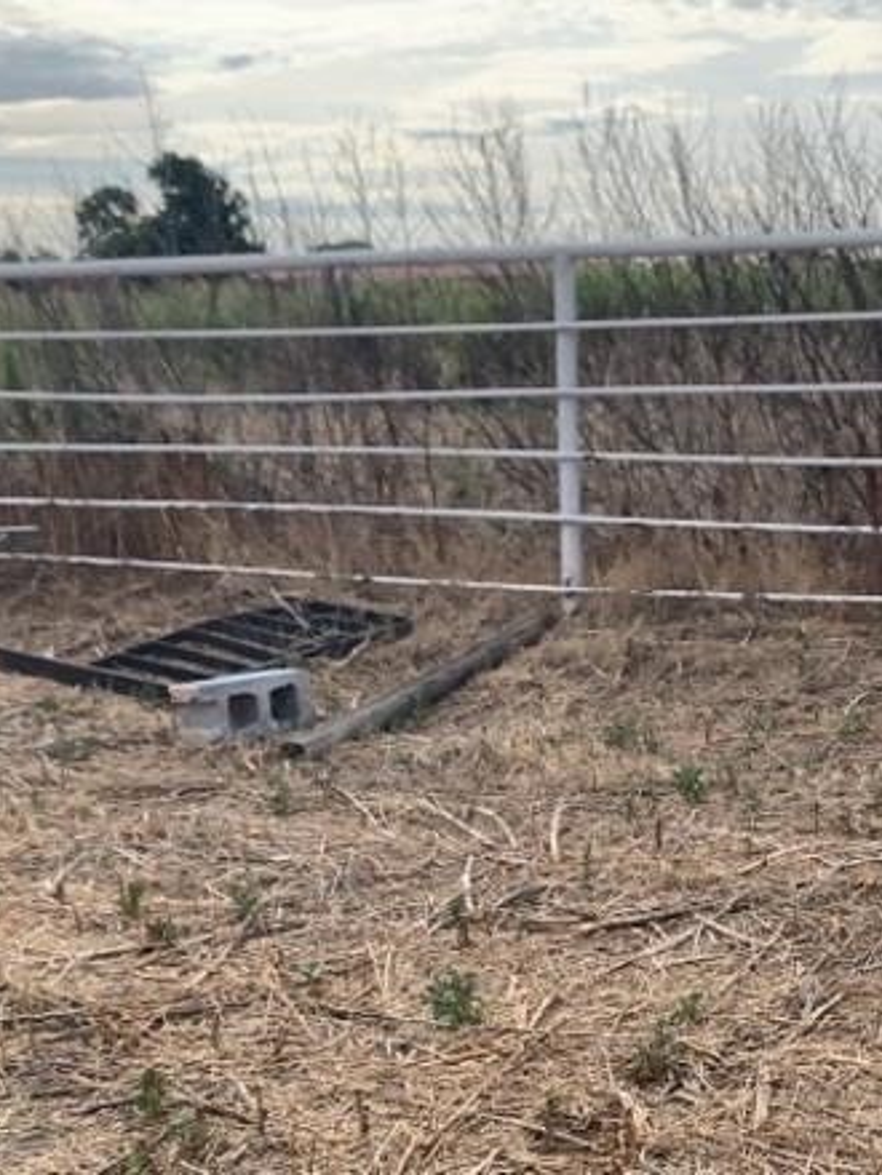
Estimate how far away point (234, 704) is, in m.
5.031
